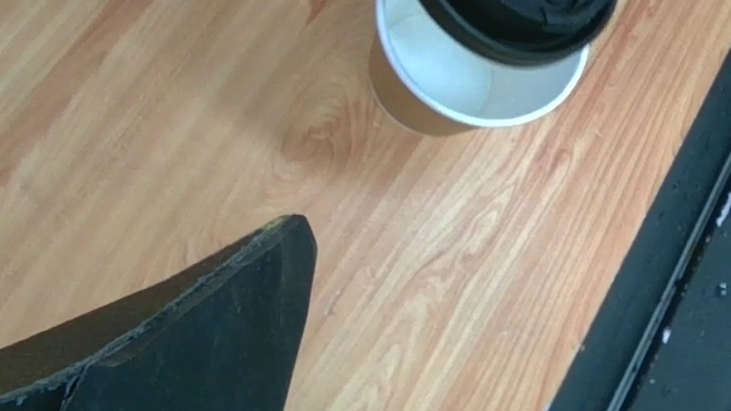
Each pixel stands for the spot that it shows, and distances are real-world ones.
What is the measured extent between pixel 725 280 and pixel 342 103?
0.227 m

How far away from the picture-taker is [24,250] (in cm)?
36.9

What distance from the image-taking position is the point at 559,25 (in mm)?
255

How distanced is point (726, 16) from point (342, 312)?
10.95 inches

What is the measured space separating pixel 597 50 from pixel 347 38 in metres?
0.135

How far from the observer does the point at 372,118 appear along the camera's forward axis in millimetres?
401

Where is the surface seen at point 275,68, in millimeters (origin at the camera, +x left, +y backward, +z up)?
(40, -395, 64)

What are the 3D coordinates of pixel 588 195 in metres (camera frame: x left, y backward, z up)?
(-0.117, -0.417, 0.005)

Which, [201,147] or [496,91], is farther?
[201,147]

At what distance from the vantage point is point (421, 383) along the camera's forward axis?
39.1 cm

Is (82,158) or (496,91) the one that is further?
(82,158)

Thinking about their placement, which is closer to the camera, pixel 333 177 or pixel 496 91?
pixel 496 91

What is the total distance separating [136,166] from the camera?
38.0 cm

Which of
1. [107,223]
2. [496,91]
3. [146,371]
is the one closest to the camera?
[146,371]

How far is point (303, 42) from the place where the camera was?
15.67 inches

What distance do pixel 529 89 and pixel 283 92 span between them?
0.127 metres

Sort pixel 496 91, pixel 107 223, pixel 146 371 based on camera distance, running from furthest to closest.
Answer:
1. pixel 107 223
2. pixel 496 91
3. pixel 146 371

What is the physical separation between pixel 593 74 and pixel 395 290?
15.7 cm

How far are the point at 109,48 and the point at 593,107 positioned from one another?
0.234 m

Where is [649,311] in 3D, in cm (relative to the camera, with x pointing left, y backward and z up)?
(-15.1, -42.0, -5.7)

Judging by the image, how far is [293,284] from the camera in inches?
5.75

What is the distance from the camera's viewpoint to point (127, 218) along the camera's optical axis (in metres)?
0.376

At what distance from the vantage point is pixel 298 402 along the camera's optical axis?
0.381 meters
